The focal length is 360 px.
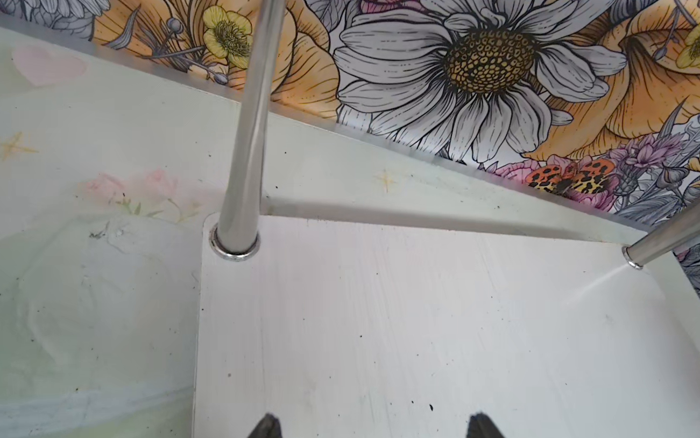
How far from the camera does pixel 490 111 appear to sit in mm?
473

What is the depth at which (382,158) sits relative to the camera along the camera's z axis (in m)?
0.455

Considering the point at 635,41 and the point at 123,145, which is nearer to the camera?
the point at 123,145

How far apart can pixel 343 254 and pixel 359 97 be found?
25.3cm

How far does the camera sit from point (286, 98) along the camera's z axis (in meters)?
0.462

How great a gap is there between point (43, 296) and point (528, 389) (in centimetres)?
34.2

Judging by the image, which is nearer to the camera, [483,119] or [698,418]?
[698,418]

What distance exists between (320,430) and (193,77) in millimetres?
384

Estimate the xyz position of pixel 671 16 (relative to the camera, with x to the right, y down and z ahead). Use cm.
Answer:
(35.4, -20.8, 37.8)

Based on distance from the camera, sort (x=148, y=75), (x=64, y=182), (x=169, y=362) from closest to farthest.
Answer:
1. (x=169, y=362)
2. (x=64, y=182)
3. (x=148, y=75)

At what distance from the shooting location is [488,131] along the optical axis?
49.9 cm

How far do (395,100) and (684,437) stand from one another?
0.432 metres

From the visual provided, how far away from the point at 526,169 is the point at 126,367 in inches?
21.74

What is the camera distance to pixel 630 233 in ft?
1.929

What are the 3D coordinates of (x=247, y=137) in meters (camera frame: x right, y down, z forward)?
(-0.045, -0.034, 0.168)

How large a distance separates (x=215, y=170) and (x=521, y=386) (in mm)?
315

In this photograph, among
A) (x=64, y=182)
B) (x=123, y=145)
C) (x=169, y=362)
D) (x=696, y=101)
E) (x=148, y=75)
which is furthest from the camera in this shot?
(x=696, y=101)

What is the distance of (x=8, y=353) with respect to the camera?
227 millimetres

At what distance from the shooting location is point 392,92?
1.488ft

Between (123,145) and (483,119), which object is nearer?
(123,145)

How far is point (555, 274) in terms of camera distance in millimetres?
348

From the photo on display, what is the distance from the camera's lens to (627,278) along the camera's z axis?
15.49 inches

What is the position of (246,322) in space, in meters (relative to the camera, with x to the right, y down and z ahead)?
(-0.061, 0.058, 0.218)
